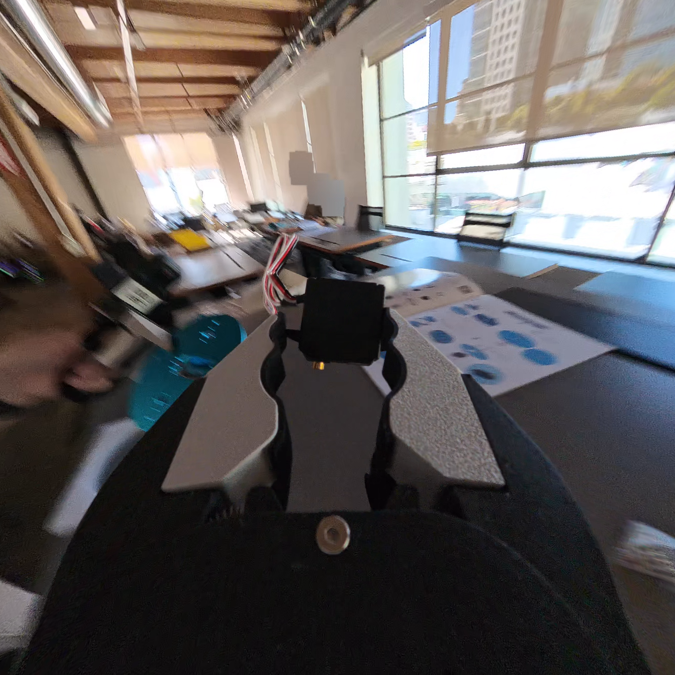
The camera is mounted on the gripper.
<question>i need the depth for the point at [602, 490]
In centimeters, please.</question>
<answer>21.0 centimeters</answer>
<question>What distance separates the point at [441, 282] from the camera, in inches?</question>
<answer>21.4 inches</answer>
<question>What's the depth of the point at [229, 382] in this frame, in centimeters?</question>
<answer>9.0 centimeters</answer>
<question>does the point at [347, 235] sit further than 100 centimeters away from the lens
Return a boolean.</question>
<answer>true</answer>
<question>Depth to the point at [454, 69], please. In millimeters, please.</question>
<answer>3309 millimeters</answer>
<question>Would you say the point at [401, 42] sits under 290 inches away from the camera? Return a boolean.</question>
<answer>true</answer>
